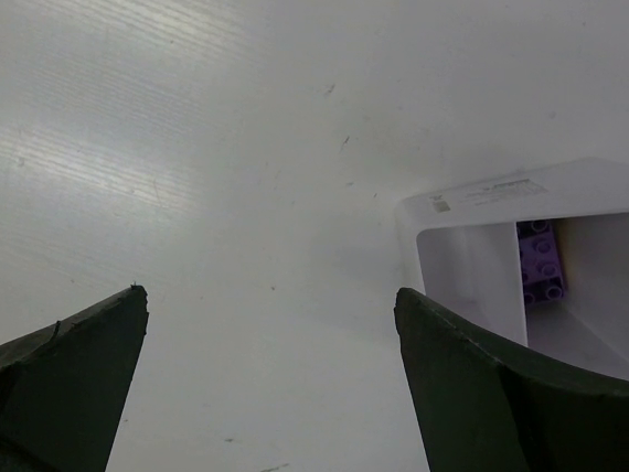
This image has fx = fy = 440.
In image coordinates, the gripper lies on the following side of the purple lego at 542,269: left.
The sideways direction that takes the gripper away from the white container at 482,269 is left.
